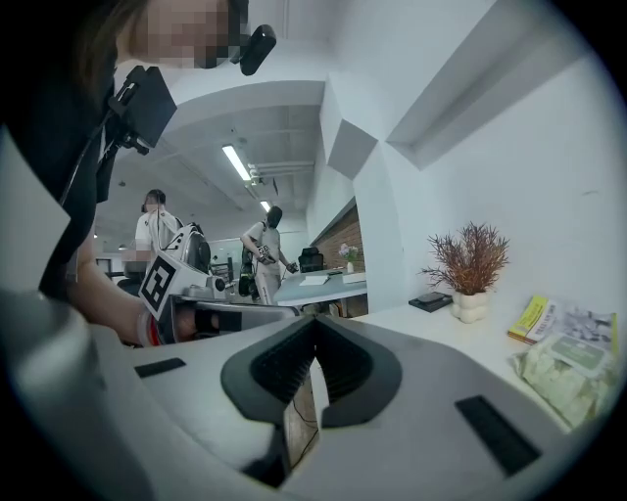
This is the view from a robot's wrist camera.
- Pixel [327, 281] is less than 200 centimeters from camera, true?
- yes
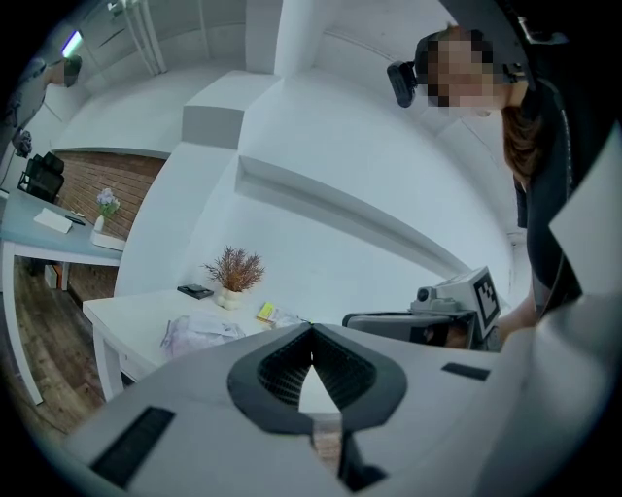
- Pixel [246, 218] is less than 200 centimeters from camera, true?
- yes
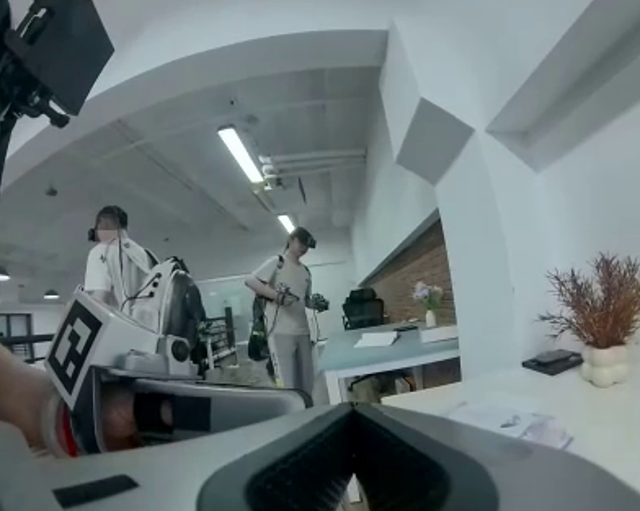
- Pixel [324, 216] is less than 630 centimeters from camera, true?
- yes
